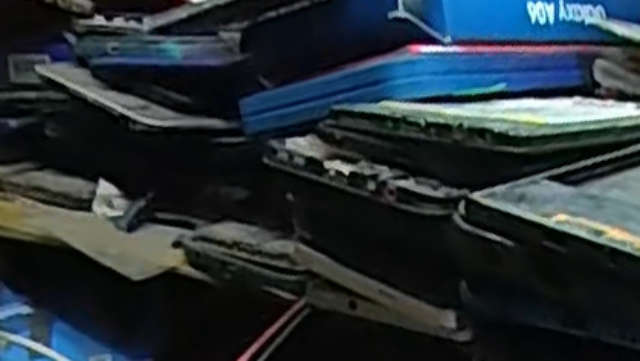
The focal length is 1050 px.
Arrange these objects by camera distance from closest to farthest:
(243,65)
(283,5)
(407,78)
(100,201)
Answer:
(407,78), (283,5), (243,65), (100,201)

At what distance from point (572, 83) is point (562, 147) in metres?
0.12

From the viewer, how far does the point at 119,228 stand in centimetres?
49.1

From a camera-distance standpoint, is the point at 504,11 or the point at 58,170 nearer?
the point at 504,11

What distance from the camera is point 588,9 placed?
1.455ft

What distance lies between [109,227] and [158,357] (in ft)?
0.20

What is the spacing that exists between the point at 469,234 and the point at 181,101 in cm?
24.4

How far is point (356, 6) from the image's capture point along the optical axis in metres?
0.38

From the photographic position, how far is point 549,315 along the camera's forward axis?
0.849 ft

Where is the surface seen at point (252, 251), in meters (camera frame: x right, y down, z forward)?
(-0.025, 0.027, 0.406)

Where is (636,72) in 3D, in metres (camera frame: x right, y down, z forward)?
(0.134, -0.046, 0.431)

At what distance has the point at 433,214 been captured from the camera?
28.5cm

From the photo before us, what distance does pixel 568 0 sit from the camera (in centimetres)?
43.5

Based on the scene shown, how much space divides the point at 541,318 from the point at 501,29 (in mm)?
169

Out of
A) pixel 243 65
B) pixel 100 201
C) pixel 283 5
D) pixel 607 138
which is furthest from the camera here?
pixel 100 201

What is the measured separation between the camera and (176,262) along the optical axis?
43.5 cm

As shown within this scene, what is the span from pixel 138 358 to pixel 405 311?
190 mm

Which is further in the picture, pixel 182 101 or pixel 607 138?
pixel 182 101

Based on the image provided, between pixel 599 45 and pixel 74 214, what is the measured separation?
0.25 meters

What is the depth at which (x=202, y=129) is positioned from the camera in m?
0.49

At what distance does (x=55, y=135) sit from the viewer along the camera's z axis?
549 mm

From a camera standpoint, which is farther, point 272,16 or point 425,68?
point 272,16

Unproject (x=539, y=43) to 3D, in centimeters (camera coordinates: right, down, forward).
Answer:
(8.9, -5.5, 41.5)
